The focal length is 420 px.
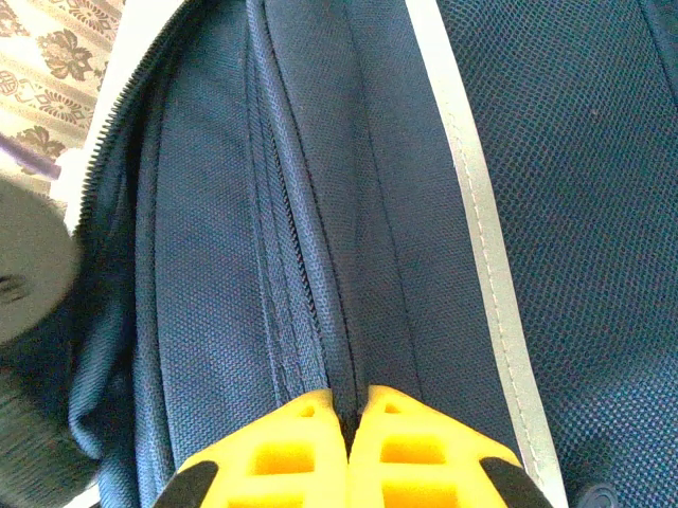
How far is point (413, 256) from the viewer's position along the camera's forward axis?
5.03 inches

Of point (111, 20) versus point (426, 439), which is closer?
point (426, 439)

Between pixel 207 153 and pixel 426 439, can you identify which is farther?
pixel 207 153

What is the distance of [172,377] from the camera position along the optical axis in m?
0.111

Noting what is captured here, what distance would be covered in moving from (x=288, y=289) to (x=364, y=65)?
0.078 meters

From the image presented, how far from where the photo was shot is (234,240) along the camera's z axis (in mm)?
117

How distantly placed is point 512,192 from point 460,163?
0.020m

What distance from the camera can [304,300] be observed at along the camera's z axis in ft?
0.325

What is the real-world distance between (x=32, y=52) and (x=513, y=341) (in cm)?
68.8

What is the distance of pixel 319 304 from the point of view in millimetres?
90

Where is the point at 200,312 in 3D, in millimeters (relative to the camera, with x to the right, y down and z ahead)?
(-39, 16, 114)

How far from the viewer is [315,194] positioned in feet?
0.308

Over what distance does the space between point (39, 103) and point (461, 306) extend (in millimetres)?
664

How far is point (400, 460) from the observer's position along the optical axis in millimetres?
72

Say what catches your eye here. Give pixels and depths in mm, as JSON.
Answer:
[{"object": "backpack", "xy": [213, 234], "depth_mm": 118}]

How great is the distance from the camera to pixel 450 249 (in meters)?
0.130

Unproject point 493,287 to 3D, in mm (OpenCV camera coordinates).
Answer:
(48, 11, 131)

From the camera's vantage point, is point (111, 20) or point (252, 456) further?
point (111, 20)
